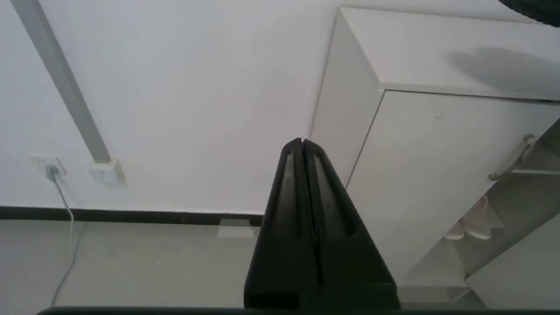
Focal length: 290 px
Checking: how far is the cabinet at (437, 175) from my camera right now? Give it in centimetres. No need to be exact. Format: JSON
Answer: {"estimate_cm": 34}
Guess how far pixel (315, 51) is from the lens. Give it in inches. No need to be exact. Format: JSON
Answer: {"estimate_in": 18}
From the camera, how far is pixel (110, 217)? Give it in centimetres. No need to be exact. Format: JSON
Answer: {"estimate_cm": 75}
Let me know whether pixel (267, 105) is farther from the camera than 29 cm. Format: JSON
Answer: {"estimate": true}
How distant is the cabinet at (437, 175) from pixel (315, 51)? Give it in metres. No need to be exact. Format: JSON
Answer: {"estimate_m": 0.26}
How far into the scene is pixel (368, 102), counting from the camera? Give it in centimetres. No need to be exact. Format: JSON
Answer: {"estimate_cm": 27}
